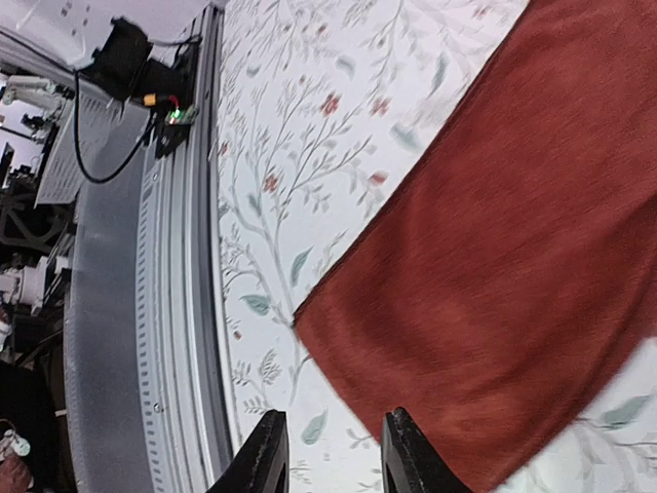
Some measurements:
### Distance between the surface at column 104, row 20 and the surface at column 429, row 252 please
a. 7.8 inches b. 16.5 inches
b

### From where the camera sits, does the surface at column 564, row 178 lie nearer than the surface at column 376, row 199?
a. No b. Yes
b

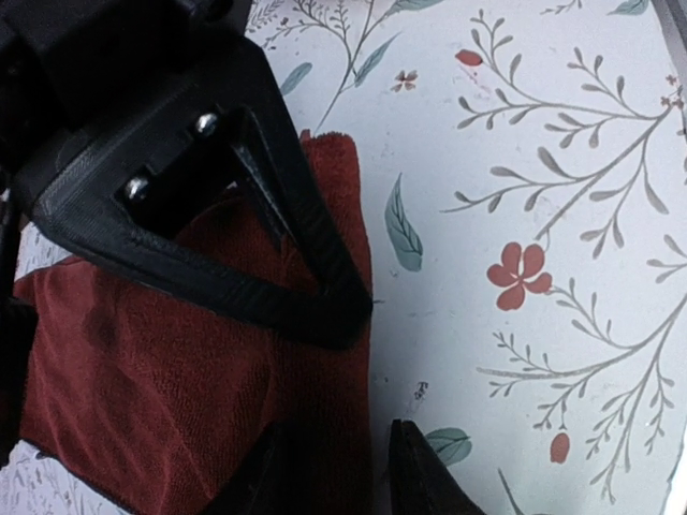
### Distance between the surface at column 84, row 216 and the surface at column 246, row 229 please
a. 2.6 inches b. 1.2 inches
a

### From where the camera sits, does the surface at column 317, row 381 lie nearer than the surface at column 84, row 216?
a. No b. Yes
a

